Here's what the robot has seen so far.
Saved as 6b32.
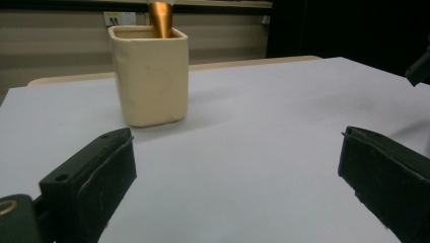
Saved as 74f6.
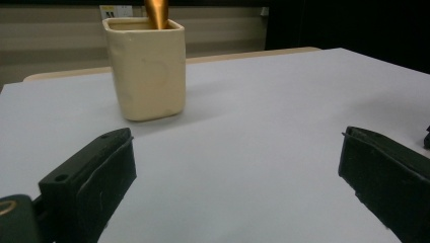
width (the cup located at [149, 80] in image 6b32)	8 cm
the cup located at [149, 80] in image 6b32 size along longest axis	13 cm
